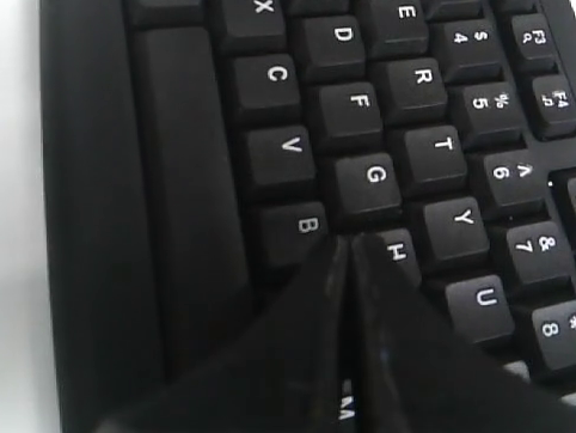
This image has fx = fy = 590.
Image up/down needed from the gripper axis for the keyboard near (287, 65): up
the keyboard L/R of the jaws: left
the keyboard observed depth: 14.2 cm
